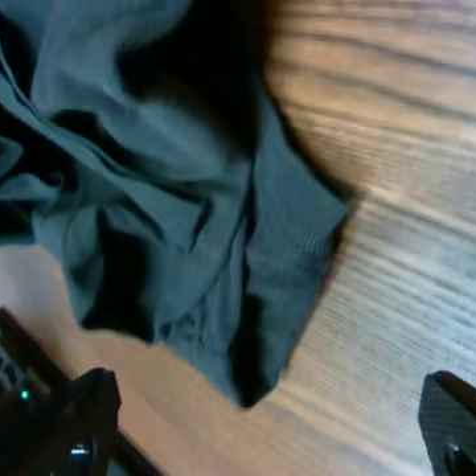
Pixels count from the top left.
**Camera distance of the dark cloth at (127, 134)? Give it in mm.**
128

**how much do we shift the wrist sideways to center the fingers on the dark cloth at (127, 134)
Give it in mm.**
left by 42

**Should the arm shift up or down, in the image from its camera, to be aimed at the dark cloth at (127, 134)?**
up

